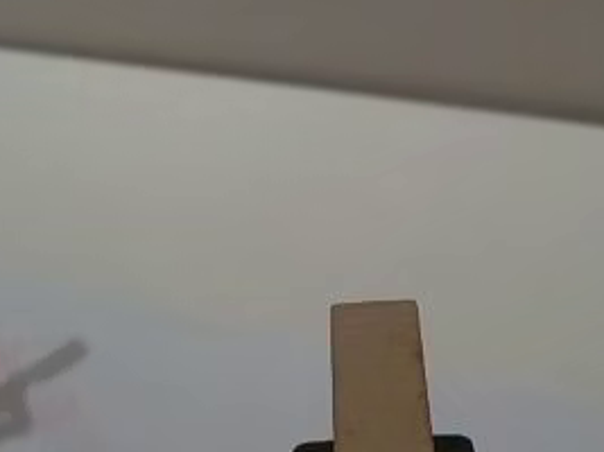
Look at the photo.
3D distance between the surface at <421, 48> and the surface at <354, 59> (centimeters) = 3.6
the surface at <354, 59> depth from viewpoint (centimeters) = 43.3
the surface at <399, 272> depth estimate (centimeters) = 32.1
